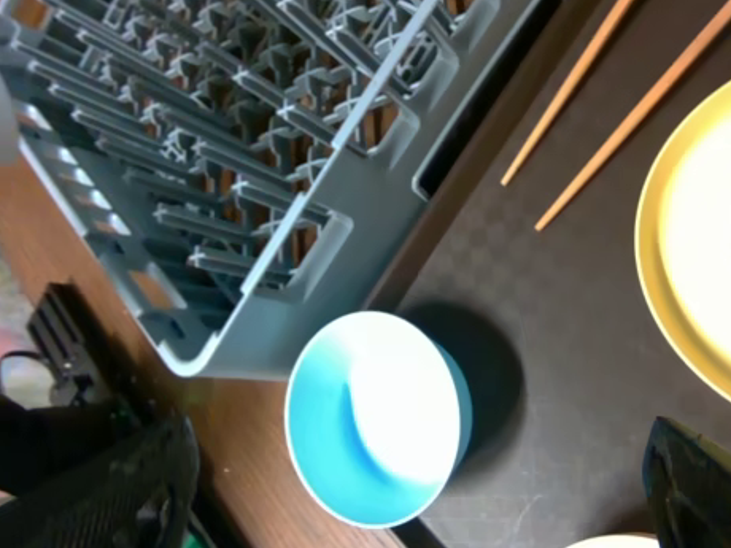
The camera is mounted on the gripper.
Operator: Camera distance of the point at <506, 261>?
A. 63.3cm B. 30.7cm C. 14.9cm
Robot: B
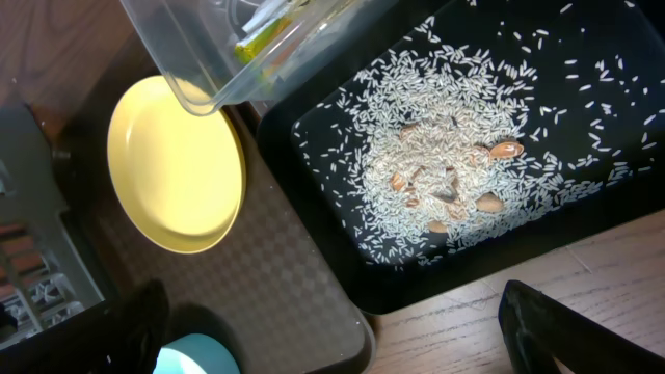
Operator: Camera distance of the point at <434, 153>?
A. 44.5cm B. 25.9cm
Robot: B
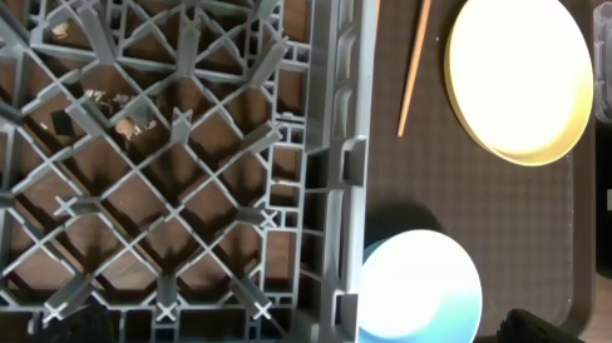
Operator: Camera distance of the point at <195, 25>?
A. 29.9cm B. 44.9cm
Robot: A
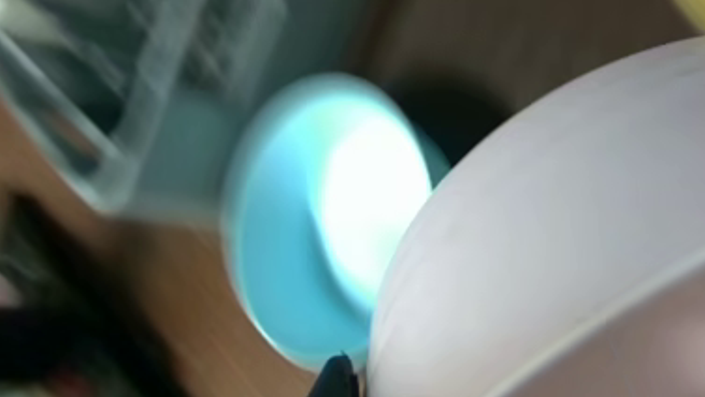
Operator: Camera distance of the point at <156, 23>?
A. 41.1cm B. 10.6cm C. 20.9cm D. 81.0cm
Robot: A
